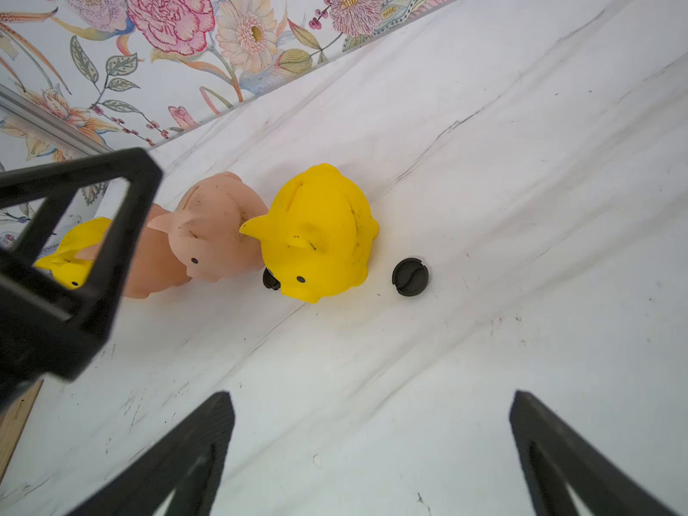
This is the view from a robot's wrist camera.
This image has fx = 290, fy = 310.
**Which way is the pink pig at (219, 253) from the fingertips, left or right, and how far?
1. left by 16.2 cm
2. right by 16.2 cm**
1

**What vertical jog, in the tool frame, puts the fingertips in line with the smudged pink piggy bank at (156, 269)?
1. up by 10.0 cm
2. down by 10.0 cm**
2

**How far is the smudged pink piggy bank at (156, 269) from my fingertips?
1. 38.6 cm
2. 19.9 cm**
1

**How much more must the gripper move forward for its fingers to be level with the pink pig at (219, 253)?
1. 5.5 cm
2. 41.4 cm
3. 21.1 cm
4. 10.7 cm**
3

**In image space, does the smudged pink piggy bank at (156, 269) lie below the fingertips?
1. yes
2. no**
2

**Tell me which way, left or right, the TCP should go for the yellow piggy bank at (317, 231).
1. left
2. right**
1

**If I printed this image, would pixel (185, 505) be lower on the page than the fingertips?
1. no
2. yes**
2

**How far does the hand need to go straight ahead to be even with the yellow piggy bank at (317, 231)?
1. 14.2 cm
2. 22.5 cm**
1

